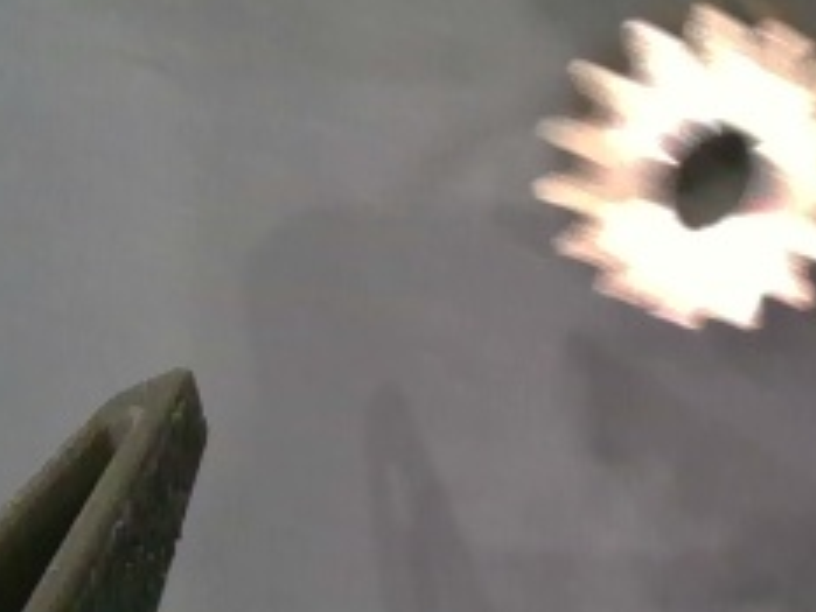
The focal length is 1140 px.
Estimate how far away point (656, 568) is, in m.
0.214
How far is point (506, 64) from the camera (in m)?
0.167
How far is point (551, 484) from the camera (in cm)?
20.5
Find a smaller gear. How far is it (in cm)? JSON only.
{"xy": [719, 141], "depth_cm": 15.3}
